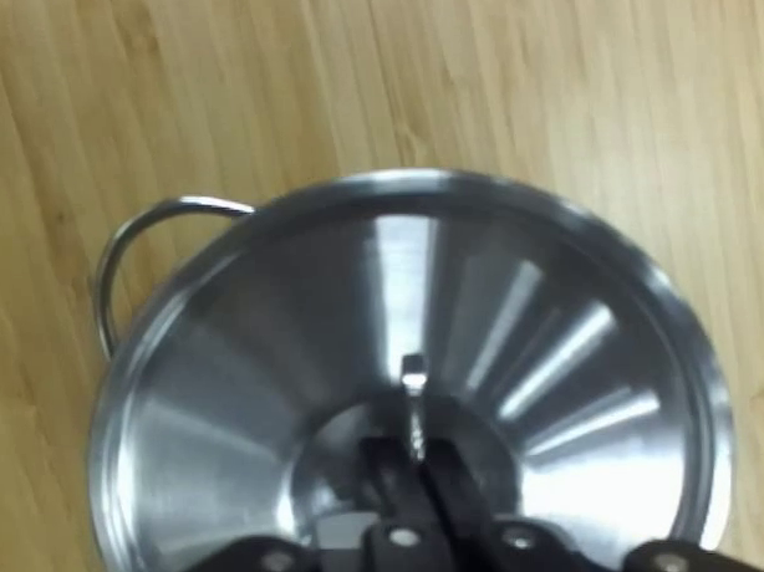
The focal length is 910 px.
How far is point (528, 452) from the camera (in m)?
0.173
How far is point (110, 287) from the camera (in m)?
0.244
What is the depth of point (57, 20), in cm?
23.1
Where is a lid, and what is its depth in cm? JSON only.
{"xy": [228, 397], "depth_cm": 17.7}
